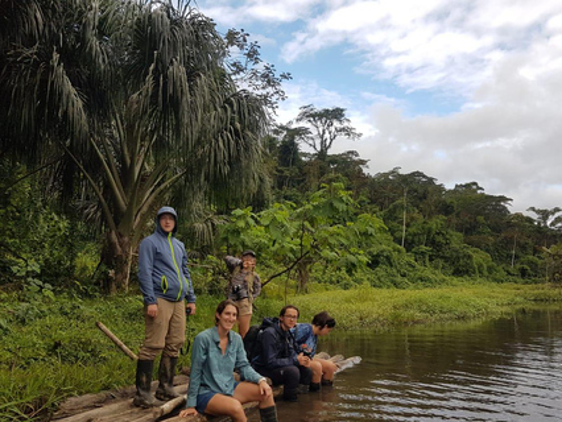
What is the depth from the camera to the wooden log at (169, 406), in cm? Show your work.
Edges: (153, 417), (186, 396)
True size across the view ~ 35.9 cm
Size in the image = sqrt((186 - 153)**2 + (417 - 396)**2) = 39 px
Focal length ~ 490 px
Distance = focal length * true size / size in the image = 490 * 35.9 / 39 = 451.1 cm
